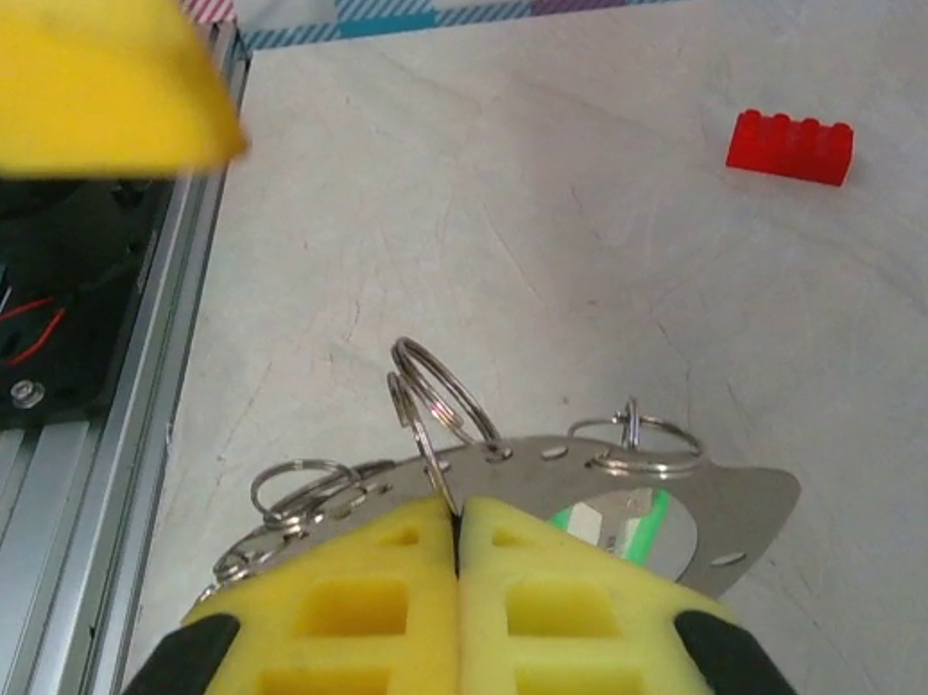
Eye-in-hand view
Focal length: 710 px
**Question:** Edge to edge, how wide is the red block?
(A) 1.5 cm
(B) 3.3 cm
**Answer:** (B)

